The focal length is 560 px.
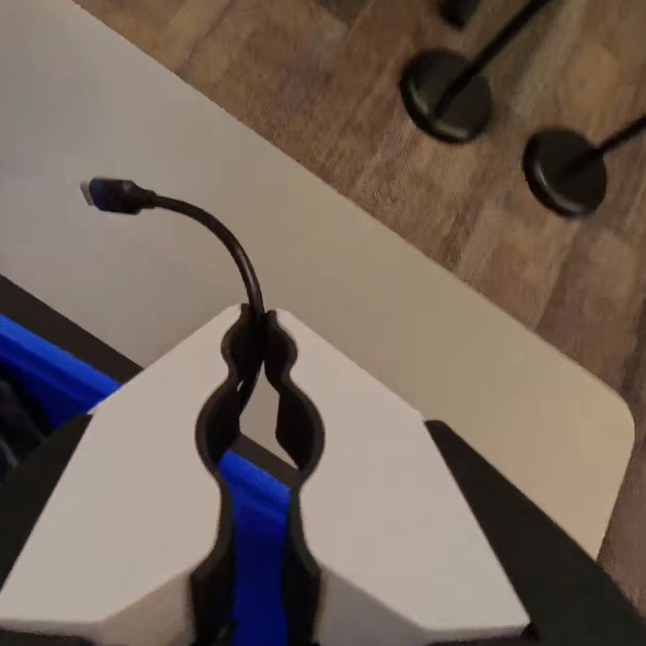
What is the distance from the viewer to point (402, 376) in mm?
310

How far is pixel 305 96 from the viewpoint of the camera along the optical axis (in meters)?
1.318

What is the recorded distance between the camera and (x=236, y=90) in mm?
1253

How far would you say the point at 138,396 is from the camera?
0.312 feet

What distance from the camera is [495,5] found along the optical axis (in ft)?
5.320

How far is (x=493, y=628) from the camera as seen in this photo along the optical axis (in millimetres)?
64

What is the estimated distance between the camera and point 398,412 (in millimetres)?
98

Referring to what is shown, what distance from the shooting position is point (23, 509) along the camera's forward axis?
71 millimetres

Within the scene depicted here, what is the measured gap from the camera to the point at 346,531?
7.4 cm
